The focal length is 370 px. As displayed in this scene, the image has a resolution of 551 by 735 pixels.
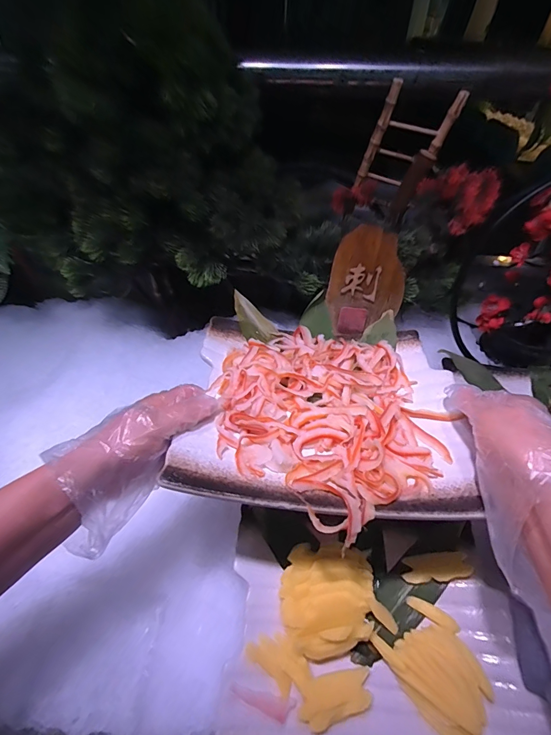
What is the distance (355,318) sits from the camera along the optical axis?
54.0 cm

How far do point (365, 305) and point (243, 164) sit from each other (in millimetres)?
239

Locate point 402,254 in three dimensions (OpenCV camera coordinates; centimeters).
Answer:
(16.5, -14.6, 48.4)

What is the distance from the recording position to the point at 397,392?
0.382m

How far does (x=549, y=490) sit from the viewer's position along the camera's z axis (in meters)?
0.226

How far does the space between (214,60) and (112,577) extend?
0.574 meters

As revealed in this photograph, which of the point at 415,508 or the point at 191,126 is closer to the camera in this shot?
the point at 415,508

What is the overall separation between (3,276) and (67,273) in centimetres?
14.1

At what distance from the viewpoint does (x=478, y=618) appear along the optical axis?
1.170 ft

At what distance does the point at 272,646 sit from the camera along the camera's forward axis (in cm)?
34.4

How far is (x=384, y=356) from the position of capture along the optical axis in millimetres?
397

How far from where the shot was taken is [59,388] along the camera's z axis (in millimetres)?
585

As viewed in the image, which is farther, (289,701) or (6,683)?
(6,683)

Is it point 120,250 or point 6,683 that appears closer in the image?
point 6,683

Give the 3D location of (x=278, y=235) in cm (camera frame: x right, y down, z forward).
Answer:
(0.3, -16.5, 46.9)

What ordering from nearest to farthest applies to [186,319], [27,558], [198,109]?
1. [27,558]
2. [198,109]
3. [186,319]

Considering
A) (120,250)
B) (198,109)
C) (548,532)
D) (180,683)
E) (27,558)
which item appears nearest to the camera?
(548,532)

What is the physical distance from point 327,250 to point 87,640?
0.533 m

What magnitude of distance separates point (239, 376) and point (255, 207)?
221mm

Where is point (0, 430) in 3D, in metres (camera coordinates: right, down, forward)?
(-0.396, 0.091, 0.539)

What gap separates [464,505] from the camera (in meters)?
0.290

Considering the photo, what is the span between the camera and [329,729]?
0.324 m

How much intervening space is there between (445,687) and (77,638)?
1.179 ft
